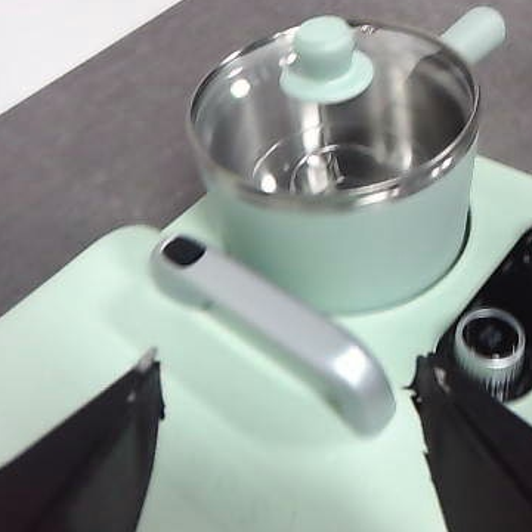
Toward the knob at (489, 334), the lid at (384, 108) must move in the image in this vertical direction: down.
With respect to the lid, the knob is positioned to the right in the frame.
